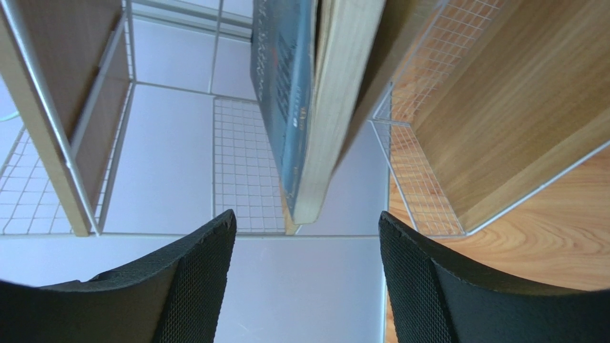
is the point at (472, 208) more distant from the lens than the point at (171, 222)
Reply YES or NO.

NO

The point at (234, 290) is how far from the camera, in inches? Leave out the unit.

20

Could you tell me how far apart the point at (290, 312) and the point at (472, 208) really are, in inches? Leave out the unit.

14

